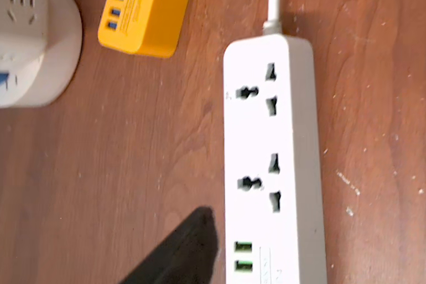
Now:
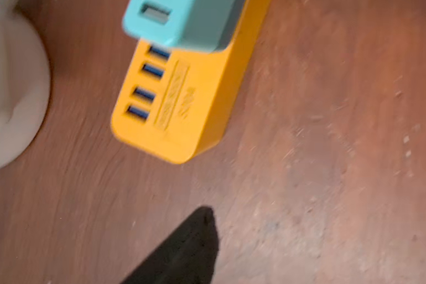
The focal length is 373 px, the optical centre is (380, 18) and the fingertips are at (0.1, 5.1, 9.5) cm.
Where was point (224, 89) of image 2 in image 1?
[162, 0]
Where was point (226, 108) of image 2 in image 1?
[175, 23]
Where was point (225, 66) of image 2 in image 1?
out of view
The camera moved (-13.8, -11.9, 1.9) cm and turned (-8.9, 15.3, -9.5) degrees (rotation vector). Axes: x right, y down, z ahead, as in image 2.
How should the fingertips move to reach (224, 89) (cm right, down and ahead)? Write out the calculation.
In image 1: (162, 0)
Lens distortion: small
With the camera's turn undone = (162, 0) rotated by (8.9, -15.3, 9.5) degrees = (2, -126)
Parallax in x = 2 - 224 = -222 px
Pixels from centre = 2 - 380 = -378 px
Depth = (focal length · move right - pixels from centre · move ahead) / parallax = (373 · (-13.8) - (-378) · 1.9) / (-222) = (-5147.4 - (-718.2)) / (-222) = -4429.2 / (-222) = 20.0 cm
Right of the camera ≈ -8.3 cm
Down from the camera ≈ 3.6 cm
From the fingertips = (right, down, depth) - fingertips = (-8.3, 3.6, 20.0) - (0.1, 5.1, 9.5) = (-8.4, -1.5, 10.5) cm
Between the fingers? no
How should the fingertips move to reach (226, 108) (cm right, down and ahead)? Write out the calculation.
In image 1: (175, 23)
Lens distortion: small
With the camera's turn undone = (175, 23) rotated by (8.9, -15.3, 9.5) degrees = (21, -93)
Parallax in x = 21 - 226 = -205 px
Pixels from centre = 21 - 380 = -359 px
Depth = (focal length · move right - pixels from centre · move ahead) / parallax = (373 · (-13.8) - (-359) · 1.9) / (-205) = (-5147.4 - (-682.1)) / (-205) = -4465.3 / (-205) = 21.8 cm
Right of the camera ≈ -9.0 cm
Down from the camera ≈ 4.9 cm
From the fingertips = (right, down, depth) - fingertips = (-9.0, 4.9, 21.8) - (0.1, 5.1, 9.5) = (-9.1, -0.2, 12.3) cm
Between the fingers? no
